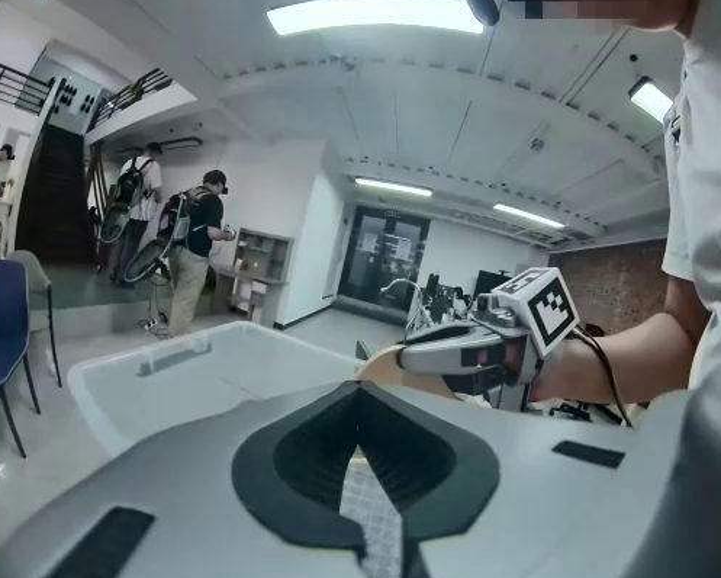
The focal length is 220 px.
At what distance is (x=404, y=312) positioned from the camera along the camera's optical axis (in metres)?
4.579

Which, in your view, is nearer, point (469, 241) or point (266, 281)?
point (266, 281)

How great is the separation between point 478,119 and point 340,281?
3.815m

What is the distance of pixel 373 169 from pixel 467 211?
1859mm

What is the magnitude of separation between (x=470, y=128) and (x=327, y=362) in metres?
2.647

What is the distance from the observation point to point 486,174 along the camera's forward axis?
8.866 feet

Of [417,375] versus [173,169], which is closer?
[417,375]

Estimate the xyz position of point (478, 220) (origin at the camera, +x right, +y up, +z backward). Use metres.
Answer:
(2.387, 1.361, -3.997)

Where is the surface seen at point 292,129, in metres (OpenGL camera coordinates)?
(-0.965, 2.248, -2.562)

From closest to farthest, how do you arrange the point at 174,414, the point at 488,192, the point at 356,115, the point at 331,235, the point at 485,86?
the point at 174,414
the point at 485,86
the point at 356,115
the point at 488,192
the point at 331,235

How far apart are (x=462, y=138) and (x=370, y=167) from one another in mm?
1606

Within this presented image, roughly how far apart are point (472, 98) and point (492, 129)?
0.685 metres

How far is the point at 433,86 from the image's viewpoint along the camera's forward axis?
132.2 centimetres

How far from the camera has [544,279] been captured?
18.5cm

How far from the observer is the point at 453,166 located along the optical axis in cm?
276.1

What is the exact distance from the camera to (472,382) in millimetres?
234

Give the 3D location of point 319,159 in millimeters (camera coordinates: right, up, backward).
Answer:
(-561, 1803, -2700)

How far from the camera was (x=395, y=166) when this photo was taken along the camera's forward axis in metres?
3.218

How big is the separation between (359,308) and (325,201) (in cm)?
239.4

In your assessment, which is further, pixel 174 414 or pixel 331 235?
pixel 331 235

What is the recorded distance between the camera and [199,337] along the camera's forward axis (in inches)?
15.78

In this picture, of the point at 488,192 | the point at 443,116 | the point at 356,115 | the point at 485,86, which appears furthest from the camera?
the point at 488,192

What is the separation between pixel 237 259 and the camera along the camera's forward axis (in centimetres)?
286.7
